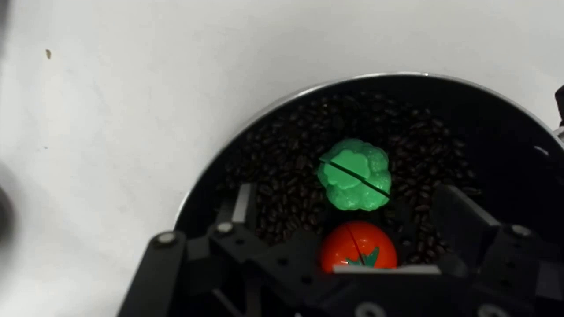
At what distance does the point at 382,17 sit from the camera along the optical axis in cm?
25.2

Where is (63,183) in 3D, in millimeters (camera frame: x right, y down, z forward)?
(-182, 20, 270)

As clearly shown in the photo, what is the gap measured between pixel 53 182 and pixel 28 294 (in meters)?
0.11

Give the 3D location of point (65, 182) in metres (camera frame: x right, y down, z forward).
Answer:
(-0.180, 0.020, 0.270)

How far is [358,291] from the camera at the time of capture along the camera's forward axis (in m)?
0.08

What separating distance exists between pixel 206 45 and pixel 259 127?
7.7 cm

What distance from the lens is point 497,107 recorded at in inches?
6.85

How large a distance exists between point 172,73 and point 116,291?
20.1 cm

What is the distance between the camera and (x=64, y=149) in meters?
0.26

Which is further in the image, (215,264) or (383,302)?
(215,264)

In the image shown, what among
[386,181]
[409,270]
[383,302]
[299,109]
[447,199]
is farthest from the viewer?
[299,109]

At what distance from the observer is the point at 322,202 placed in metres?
0.28

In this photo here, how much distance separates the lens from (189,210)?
7.10 inches

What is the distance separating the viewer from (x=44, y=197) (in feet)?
0.89

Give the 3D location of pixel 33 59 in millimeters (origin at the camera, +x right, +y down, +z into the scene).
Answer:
(-191, -77, 249)

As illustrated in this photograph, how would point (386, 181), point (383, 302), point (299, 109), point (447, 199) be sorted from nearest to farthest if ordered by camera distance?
1. point (383, 302)
2. point (447, 199)
3. point (386, 181)
4. point (299, 109)

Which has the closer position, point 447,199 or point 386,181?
point 447,199

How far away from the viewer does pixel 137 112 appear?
0.26 meters

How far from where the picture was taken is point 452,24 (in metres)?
0.25

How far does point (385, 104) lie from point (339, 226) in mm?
102

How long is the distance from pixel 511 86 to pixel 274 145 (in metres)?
0.20

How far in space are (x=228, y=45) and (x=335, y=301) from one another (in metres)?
0.22

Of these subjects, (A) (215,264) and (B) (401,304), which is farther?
(A) (215,264)
